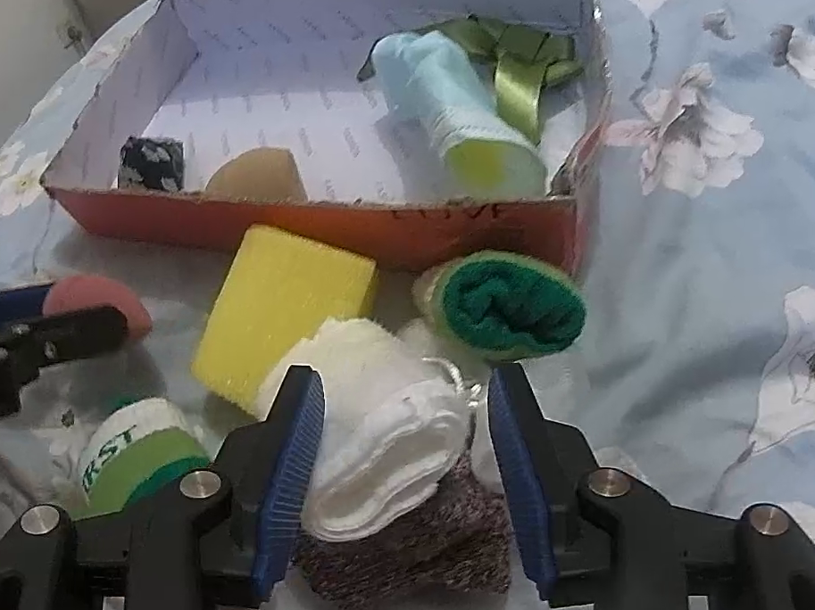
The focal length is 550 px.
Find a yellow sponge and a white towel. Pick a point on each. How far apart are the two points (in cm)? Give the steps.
Yellow sponge: pixel (286, 285), depth ≈ 19.3 cm
White towel: pixel (395, 418), depth ≈ 11.7 cm
Difference in the image plane ≈ 4.7 cm
Depth difference = 19.3 − 11.7 = 7.6 cm
Distance = √(difference in the image plane² + depth difference²) = √(4.7² + 7.6²) = 8.9 cm
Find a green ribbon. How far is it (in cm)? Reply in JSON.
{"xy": [534, 60], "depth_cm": 26.5}
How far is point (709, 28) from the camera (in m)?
0.26
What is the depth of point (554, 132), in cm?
25.2
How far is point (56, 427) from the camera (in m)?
0.22
